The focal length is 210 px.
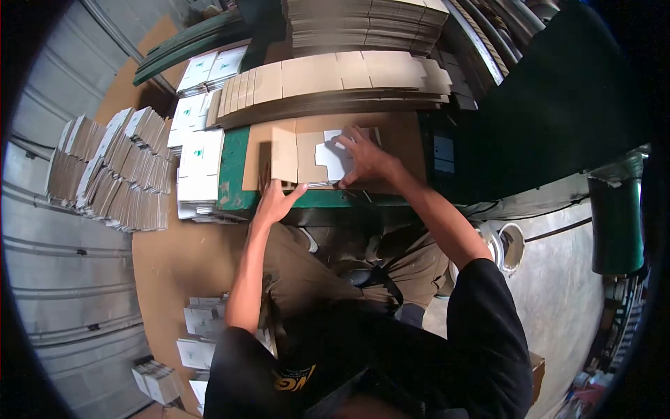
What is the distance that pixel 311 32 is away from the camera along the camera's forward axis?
1.534 feet

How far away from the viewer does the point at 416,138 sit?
563mm

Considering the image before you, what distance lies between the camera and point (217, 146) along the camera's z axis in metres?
0.558

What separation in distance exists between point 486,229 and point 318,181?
884 millimetres

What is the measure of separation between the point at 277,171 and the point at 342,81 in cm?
27.6

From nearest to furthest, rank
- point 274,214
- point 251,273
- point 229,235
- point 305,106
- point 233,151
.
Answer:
point 251,273 → point 274,214 → point 305,106 → point 233,151 → point 229,235

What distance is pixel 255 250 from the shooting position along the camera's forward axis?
428 mm

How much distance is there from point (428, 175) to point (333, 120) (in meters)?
0.311

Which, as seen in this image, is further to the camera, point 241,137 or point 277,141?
point 241,137

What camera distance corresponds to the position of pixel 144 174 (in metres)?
0.953

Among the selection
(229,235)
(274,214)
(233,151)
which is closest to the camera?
(274,214)

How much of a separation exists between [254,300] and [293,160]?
0.338m

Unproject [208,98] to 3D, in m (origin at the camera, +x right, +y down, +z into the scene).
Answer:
(-0.490, -0.437, 0.669)

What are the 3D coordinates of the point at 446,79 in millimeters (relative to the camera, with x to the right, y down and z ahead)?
(346, -387, 489)

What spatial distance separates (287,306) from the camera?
55.9 centimetres

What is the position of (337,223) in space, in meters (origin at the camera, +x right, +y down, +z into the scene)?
(0.031, 0.085, 1.142)

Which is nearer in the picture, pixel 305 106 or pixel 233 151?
pixel 305 106

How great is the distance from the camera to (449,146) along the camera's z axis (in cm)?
54.4

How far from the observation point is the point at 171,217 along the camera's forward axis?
1133 mm

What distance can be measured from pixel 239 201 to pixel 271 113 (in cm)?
26.2

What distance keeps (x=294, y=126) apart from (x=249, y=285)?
442 mm

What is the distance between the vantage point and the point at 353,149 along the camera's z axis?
47.4cm
